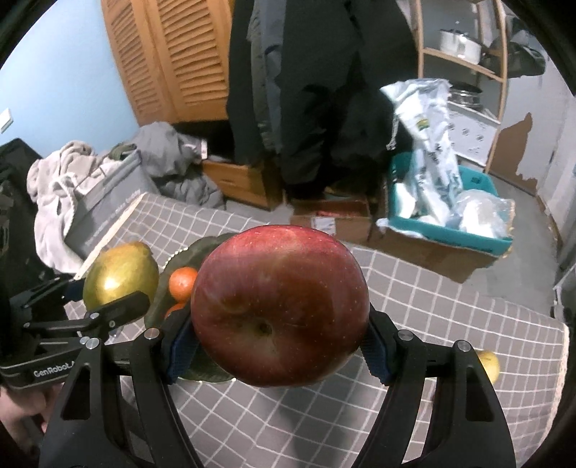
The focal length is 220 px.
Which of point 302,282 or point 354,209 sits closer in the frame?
point 302,282

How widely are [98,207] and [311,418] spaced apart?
65.5 cm

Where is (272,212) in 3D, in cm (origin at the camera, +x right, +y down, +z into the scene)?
(-2.8, -9.0, 97.3)

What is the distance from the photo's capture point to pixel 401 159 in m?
0.534

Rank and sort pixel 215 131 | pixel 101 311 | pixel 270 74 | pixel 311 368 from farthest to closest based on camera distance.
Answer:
pixel 215 131, pixel 270 74, pixel 101 311, pixel 311 368

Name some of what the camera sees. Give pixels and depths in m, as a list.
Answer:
- plate (194, 252): 0.376 m
- big red apple (281, 306): 0.073 m

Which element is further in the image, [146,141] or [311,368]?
[146,141]

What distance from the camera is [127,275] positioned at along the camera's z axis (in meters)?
0.135

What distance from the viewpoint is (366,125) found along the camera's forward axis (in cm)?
47.5

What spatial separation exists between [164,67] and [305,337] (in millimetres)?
971

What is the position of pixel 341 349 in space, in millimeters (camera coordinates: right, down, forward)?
(24, 44, 73)

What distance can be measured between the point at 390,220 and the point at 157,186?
83.5cm

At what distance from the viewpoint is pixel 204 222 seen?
0.450m

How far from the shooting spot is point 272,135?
22.10 inches

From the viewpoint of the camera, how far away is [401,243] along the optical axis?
1.523ft

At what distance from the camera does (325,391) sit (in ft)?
0.716

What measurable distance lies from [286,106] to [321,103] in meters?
0.081

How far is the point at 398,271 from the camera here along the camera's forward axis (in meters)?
0.308
